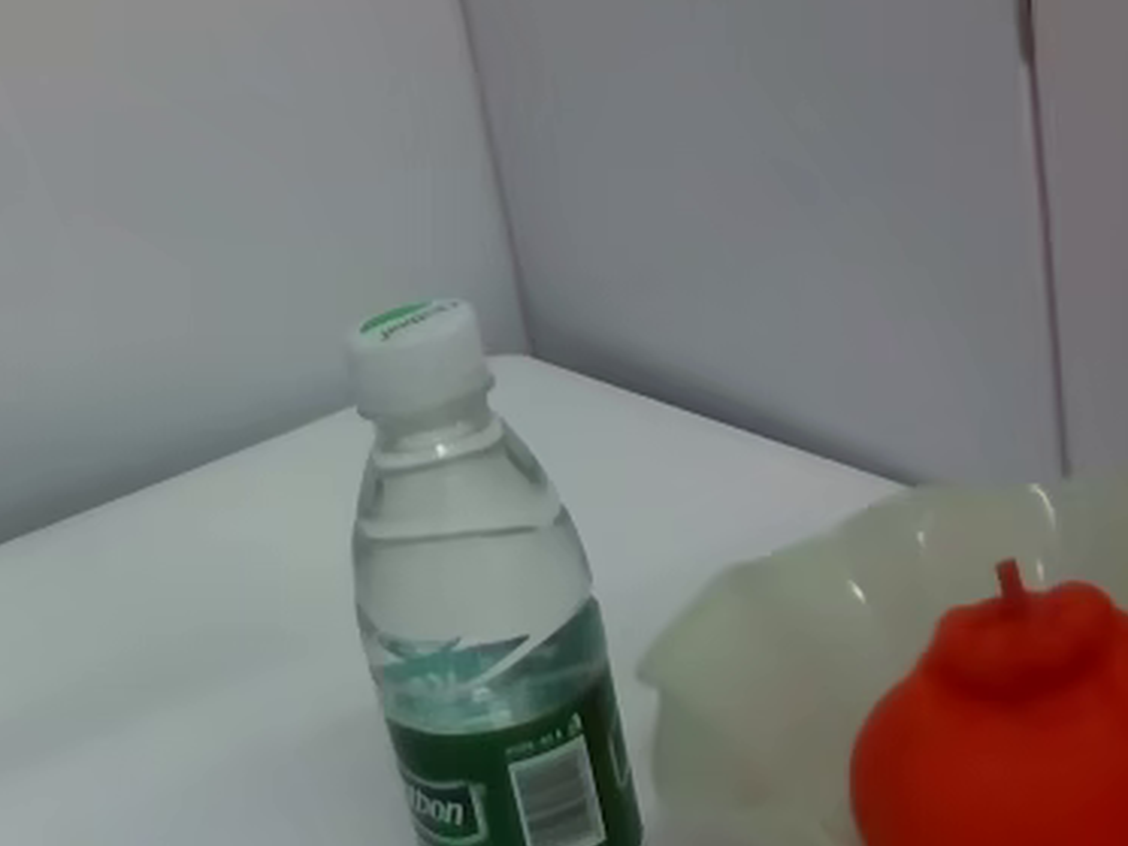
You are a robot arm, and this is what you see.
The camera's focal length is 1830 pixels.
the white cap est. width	31 mm
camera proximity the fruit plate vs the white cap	the white cap
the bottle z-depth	437 mm
